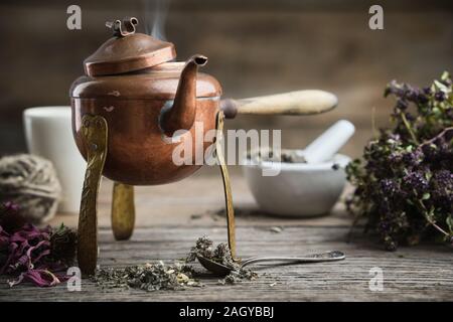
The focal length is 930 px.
- Tell me by how much the white ceramic cup at (x=57, y=150) is farther from the camera than the copper teapot at (x=150, y=117). Use cm.
- 23.9 centimetres
- Tell me by how much point (x=285, y=213) is farther from the camera than the silver spoon at (x=248, y=262). Use cm.
- 19.8 centimetres
- Tell me by how much the pestle at (x=328, y=142) is farther from the camera than the teapot lid at (x=128, y=50). Use cm.
- 22.1 centimetres
- Tell me by how much point (x=286, y=33) is farther from the camera than point (x=164, y=106). Use cm.
- 58.7 centimetres
